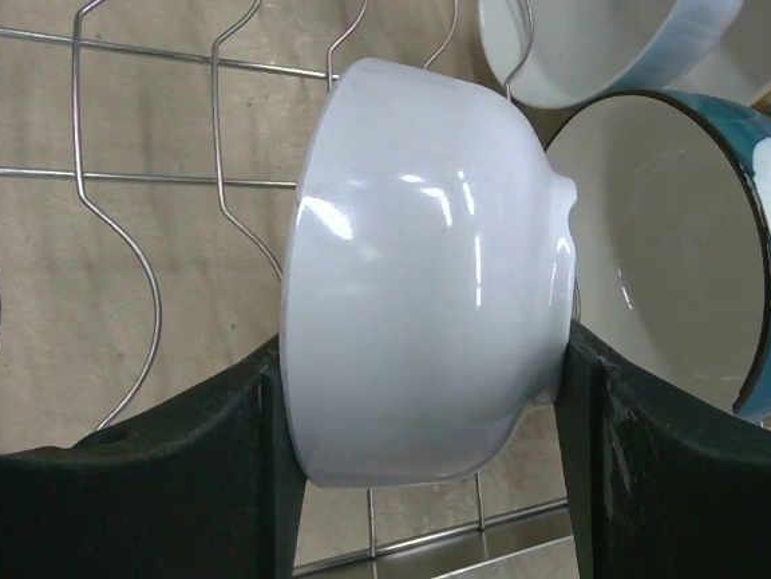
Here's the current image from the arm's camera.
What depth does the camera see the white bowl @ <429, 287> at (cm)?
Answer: 10.2 cm.
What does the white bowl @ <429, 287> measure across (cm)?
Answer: 5.6 cm.
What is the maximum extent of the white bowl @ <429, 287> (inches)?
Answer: 3.3 in.
